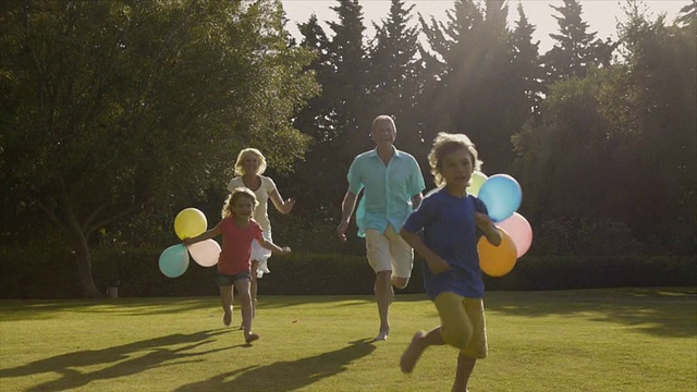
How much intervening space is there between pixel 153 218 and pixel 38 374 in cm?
2923

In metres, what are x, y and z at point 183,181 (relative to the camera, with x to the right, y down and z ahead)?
(-5.12, -0.46, 29.83)

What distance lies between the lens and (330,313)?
17.6 meters

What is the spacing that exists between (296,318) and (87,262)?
52.4 ft

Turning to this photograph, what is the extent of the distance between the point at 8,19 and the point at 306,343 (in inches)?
835

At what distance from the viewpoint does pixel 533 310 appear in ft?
63.5

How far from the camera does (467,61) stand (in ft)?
219

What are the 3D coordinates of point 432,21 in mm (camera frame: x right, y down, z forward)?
(6193, -12824, 70562)

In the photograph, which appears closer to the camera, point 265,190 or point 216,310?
point 265,190

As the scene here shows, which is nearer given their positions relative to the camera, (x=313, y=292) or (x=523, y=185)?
(x=313, y=292)

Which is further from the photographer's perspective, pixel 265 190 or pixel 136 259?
pixel 136 259

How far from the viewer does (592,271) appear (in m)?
36.7

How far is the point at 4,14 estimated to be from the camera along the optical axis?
94.3 feet

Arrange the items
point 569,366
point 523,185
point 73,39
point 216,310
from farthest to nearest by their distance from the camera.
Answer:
point 523,185 > point 73,39 > point 216,310 > point 569,366

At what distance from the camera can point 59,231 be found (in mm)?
33312

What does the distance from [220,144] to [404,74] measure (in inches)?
1440

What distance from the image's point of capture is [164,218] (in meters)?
37.9

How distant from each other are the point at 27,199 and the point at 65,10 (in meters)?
6.10

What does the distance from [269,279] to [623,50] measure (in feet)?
51.7

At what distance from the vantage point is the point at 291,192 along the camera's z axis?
185 ft

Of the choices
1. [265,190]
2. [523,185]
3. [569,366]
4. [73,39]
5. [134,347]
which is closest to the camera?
[569,366]

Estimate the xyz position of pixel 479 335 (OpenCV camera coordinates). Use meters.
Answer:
(0.91, 0.97, 6.68)

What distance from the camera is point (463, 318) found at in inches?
251
